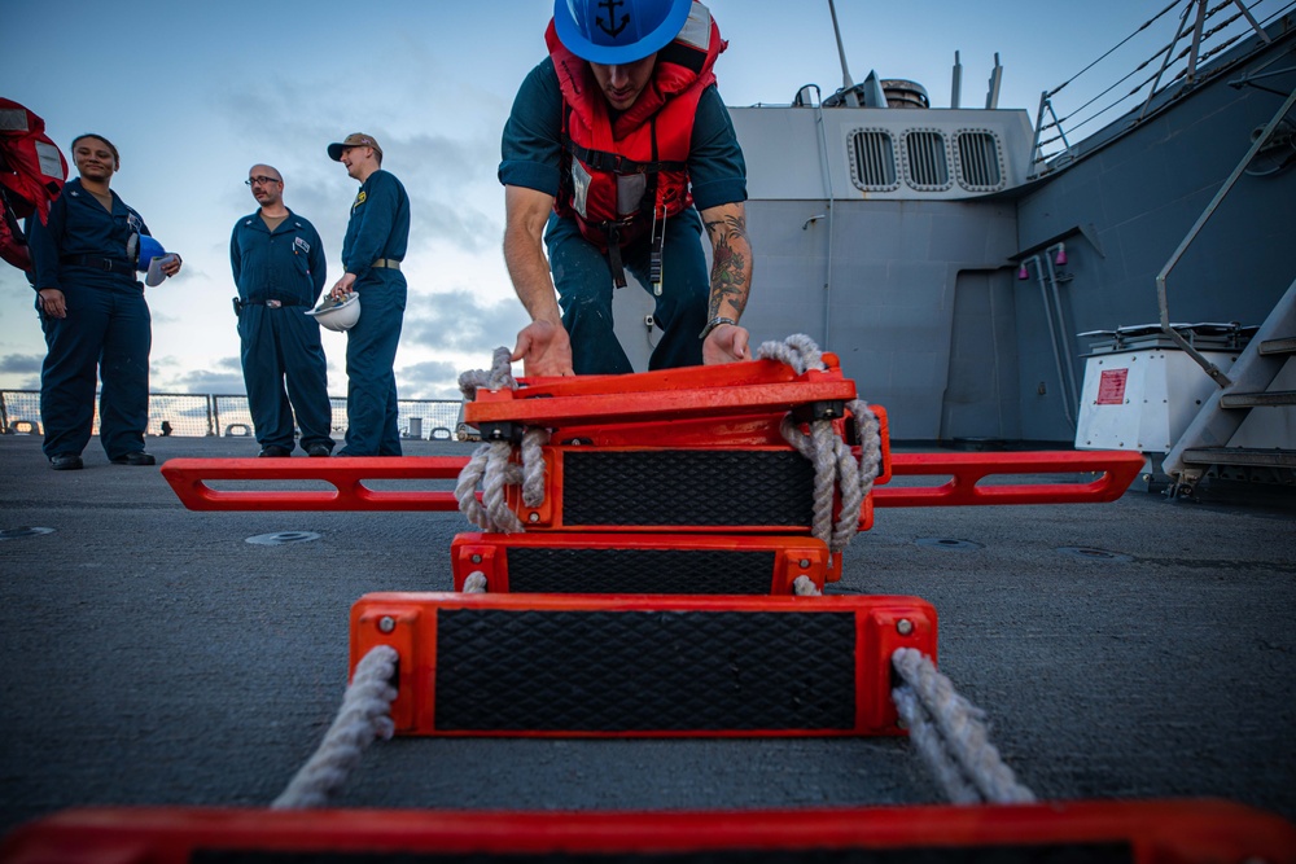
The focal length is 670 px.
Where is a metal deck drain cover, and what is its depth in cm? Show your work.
Position in the image: (284, 538)
Opposite edges: (246, 540), (319, 535)
Span in the image = √((319 − 246)² + (540 − 535)²) = 73 px
Physical span ≈ 20.5 cm
Depth = focal length × physical span ÷ span in the image = 670 × 20.5 ÷ 73 = 188.2 cm
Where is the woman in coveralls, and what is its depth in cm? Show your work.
Position in the image: (93, 314)
Opposite edges: (81, 466), (88, 135)
Span in the image = √((88 − 81)² + (466 − 135)²) = 331 px
Physical span ≈ 163.0 cm
Depth = focal length × physical span ÷ span in the image = 670 × 163.0 ÷ 331 = 329.9 cm
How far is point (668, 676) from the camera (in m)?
0.901
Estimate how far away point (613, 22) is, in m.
1.534
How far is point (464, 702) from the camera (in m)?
0.896
